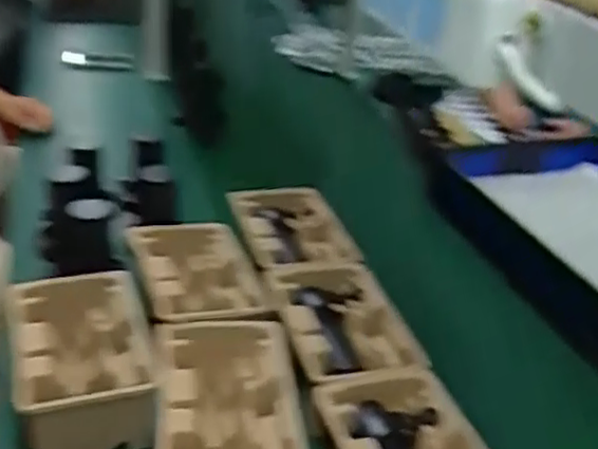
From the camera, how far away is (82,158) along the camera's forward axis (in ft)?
3.289

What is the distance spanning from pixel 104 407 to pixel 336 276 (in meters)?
0.371

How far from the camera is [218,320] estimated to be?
87.9 centimetres

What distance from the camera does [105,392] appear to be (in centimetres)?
75.1

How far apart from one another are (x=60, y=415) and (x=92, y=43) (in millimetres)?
1138

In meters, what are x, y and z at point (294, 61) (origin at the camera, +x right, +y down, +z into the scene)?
(-0.011, -0.387, 1.713)

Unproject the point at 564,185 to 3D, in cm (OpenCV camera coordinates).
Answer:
(57.1, -8.4, 155.1)

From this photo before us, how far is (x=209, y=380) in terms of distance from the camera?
94.2cm

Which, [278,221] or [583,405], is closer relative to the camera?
[278,221]

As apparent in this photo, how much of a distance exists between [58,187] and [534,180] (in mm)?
1003

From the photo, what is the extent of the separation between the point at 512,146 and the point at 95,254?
0.888 meters

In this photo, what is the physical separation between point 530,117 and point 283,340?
1056 millimetres

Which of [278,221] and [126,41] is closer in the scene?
[278,221]

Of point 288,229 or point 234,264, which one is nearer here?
point 234,264

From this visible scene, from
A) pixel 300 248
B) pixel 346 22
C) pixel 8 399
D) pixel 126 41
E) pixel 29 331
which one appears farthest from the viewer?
pixel 346 22

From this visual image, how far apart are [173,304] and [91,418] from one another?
0.169m

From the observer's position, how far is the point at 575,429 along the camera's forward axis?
1245mm

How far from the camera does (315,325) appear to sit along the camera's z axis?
931 mm

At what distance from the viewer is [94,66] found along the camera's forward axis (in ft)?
5.315

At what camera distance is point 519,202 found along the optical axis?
5.140 ft

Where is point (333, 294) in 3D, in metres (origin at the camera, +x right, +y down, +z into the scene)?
(0.046, 0.093, 0.962)

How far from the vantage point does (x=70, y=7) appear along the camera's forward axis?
2.118 meters

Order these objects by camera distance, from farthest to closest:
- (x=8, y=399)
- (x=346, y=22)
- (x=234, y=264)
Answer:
(x=346, y=22)
(x=234, y=264)
(x=8, y=399)
